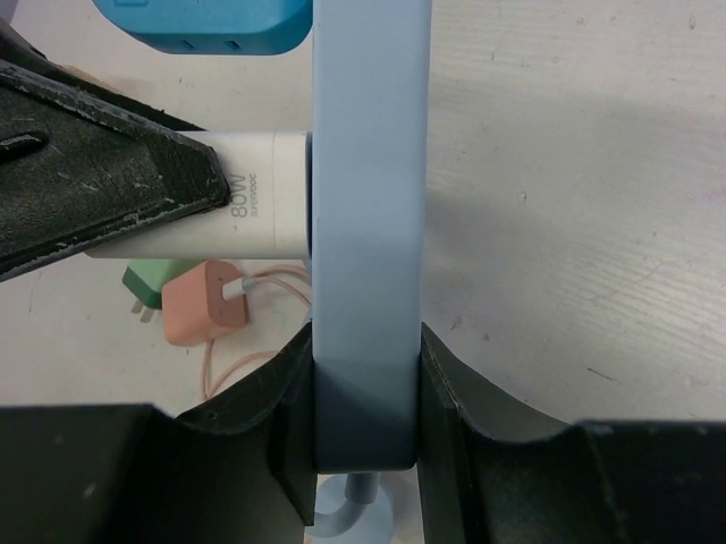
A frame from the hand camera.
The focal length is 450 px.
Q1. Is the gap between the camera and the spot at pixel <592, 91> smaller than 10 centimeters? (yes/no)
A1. No.

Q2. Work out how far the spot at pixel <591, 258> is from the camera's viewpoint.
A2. Approximately 18.7 centimeters.

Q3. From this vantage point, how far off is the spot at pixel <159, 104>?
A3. Approximately 35.6 centimeters.

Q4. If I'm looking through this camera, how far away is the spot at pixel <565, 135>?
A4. Approximately 20.0 centimeters.

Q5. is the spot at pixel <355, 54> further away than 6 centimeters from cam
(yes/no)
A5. Yes.

